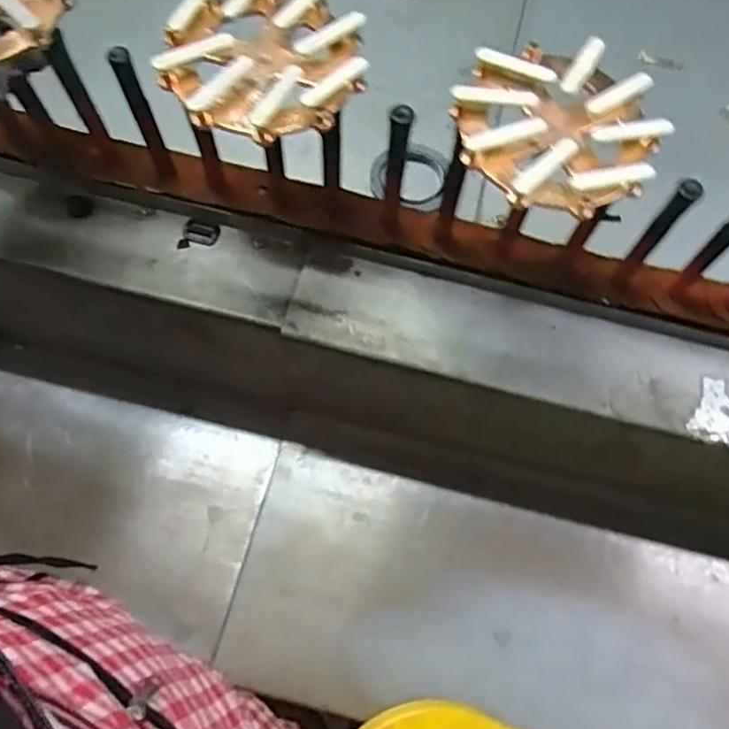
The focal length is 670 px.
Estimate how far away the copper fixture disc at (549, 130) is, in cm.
44.4
